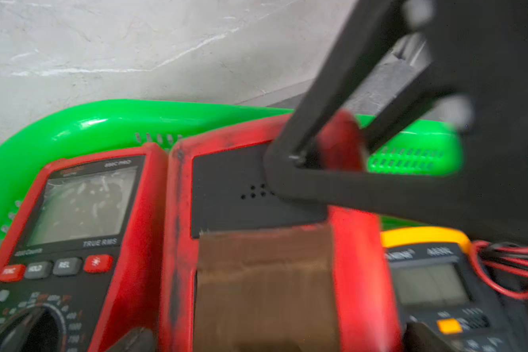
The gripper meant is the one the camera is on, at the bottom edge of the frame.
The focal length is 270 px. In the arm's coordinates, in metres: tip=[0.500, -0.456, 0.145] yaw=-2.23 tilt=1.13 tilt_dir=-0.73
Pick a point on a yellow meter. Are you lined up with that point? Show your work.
Yellow meter: at (430, 281)
Going straight down, the gripper lands at: (279, 343)
Error right in the picture ≈ 0.088 m
Error up in the picture ≈ 0.035 m
Picture right, in the arm's axes = (cos(yaw), sin(yaw)) = (cos(-2.23), sin(-2.23)) = (-0.612, -0.790)
Picture up, in the arm's axes = (-sin(yaw), cos(yaw)) = (0.790, -0.612)
Move = error right × picture right + error up × picture up = 0.088 × (-0.612, -0.790) + 0.035 × (0.790, -0.612) = (-0.026, -0.091) m
Target = tip + move = (0.500, -0.456) + (-0.026, -0.091) = (0.474, -0.547) m
Length of the move = √((-0.026)² + (-0.091)²) = 0.095 m
Lined up (within 0.02 m)? 0.095 ≥ 0.02, so no
